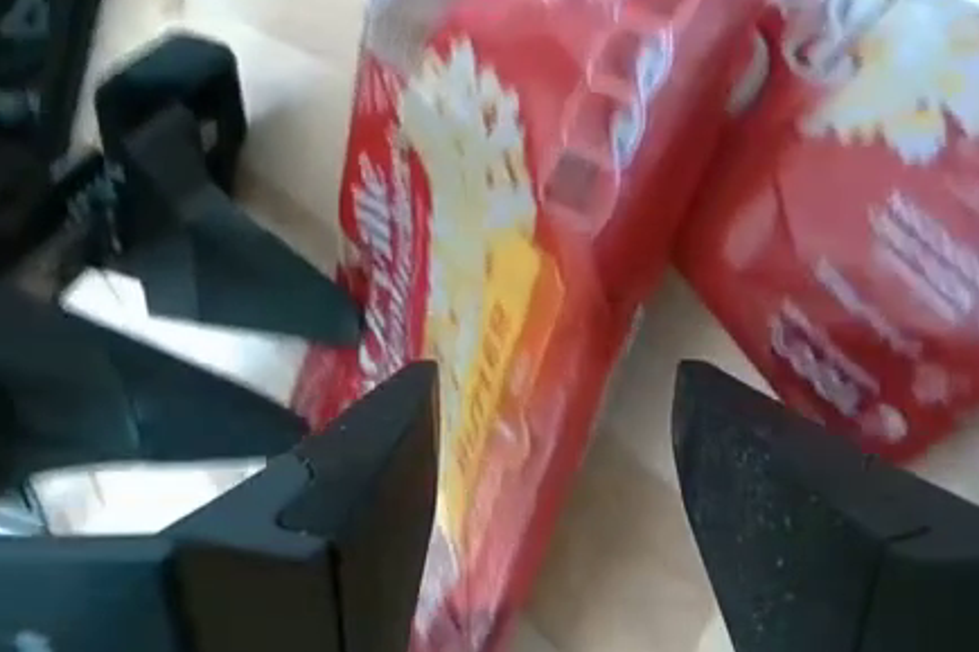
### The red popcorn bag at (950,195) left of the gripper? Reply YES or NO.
NO

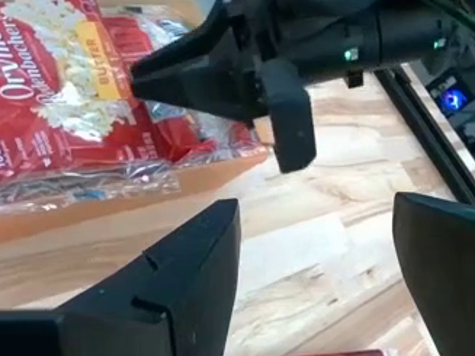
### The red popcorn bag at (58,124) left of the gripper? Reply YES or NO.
YES

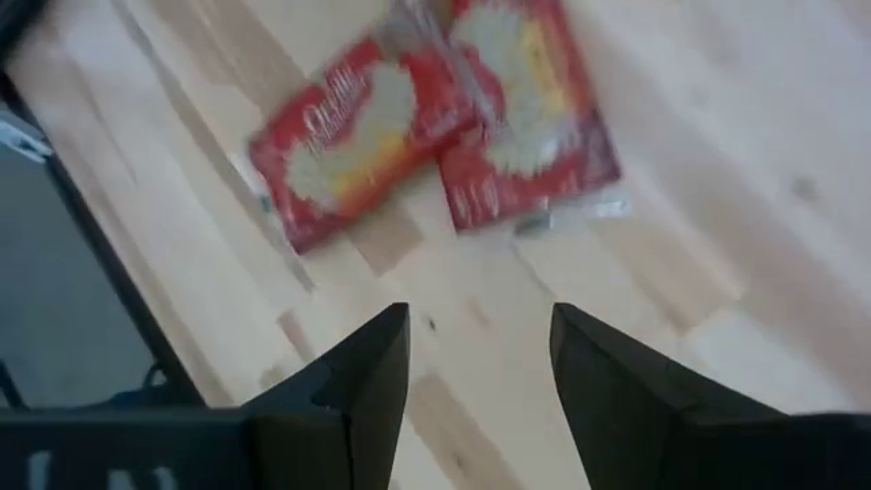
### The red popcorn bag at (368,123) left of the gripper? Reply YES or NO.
YES

